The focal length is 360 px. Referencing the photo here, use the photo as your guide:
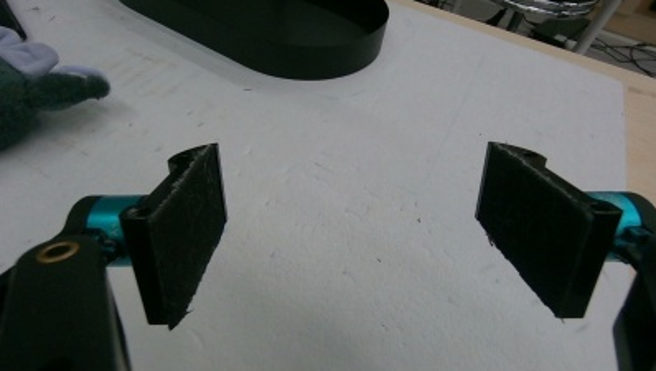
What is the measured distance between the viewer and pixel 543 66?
34.3 cm

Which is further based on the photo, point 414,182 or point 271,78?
point 271,78

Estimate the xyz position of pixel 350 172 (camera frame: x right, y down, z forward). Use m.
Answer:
(0.014, -0.008, 0.226)

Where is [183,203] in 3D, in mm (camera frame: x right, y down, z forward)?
(-34, 4, 83)

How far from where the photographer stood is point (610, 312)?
0.18m

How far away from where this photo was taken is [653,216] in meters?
0.08

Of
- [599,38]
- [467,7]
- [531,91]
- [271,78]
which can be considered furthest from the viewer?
[599,38]

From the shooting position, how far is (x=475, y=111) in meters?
0.28

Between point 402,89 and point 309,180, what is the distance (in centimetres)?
12.8

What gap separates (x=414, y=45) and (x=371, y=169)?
0.18 meters

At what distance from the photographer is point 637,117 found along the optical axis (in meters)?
0.31

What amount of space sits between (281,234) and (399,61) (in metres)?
0.21

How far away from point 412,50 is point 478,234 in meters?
0.20

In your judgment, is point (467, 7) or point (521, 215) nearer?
point (521, 215)

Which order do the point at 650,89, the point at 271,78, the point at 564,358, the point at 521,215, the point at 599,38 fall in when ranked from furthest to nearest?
1. the point at 599,38
2. the point at 650,89
3. the point at 271,78
4. the point at 564,358
5. the point at 521,215

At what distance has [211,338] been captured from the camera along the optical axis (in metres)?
0.15

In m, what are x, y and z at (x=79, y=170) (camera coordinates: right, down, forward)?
(-0.144, -0.009, 0.204)

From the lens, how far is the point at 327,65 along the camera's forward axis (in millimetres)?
279

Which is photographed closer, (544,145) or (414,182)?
(414,182)

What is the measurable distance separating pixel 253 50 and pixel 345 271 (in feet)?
0.61

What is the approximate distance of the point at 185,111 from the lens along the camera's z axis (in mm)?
247

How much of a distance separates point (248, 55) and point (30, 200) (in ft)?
0.57

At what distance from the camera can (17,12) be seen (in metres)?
0.31
